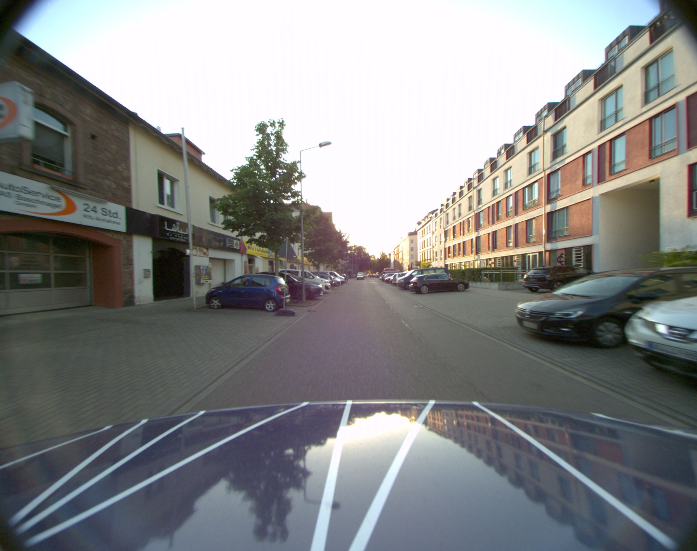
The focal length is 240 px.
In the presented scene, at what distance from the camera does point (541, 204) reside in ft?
76.4

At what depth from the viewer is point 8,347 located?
5.09 metres

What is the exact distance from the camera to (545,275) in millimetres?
14251

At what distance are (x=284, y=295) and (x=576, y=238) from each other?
23.1 m

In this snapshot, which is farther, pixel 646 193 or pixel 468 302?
pixel 646 193

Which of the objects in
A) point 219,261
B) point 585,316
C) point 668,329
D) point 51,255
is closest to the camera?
point 668,329

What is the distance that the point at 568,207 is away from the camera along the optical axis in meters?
20.2

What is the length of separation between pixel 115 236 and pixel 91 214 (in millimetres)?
1179

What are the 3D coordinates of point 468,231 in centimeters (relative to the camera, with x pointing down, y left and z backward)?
(-763, -1931, -3994)

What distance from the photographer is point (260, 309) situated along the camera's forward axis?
10.2 metres

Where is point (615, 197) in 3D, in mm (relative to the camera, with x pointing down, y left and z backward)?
(-5819, -19145, -17630)

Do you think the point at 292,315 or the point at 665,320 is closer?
the point at 665,320

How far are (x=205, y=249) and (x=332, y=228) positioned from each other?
1341 cm

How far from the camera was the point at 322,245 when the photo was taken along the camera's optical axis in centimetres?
2596

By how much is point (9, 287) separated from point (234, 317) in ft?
20.5

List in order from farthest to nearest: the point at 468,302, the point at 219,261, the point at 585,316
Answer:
the point at 219,261 → the point at 468,302 → the point at 585,316

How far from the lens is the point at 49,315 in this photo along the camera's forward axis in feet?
26.8

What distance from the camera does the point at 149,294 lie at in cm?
1080

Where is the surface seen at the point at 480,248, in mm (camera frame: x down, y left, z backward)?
(-4483, -19469, -36548)

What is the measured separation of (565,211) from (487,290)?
10.1m

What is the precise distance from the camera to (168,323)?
306 inches

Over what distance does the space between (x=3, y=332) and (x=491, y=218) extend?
39004mm
